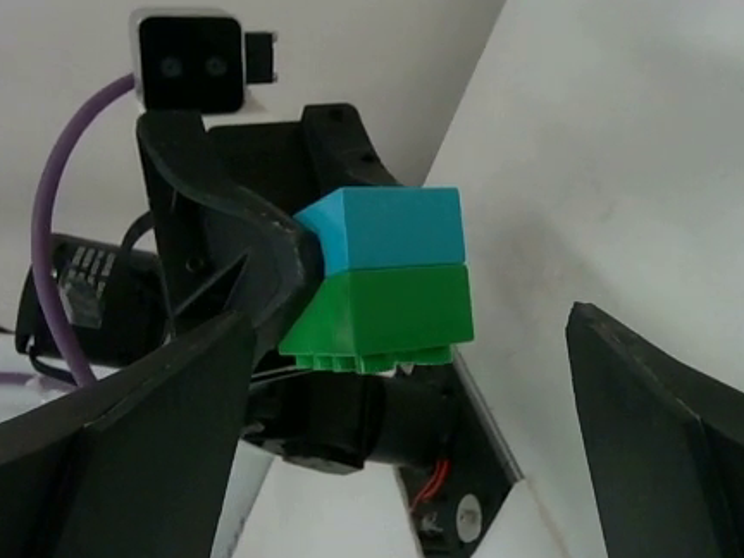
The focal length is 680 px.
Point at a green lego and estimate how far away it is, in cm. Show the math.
Position in the image: (371, 321)
Endpoints: (372, 271), (378, 371)
Size in the image = sqrt((378 - 372)^2 + (371 - 271)^2) = 100 px
Actual size: about 2.4 cm
Distance = focal length * actual size / size in the image = 680 * 2.4 / 100 = 16.3 cm
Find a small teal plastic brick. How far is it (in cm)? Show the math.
Position in the image: (371, 228)
Endpoints: (315, 233), (461, 221)
Size in the image = sqrt((461 - 315)^2 + (233 - 221)^2) = 146 px
Actual size: about 3.5 cm
Distance = focal length * actual size / size in the image = 680 * 3.5 / 146 = 16.3 cm
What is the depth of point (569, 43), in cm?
50.3
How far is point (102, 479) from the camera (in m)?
0.081
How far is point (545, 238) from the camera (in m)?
0.462
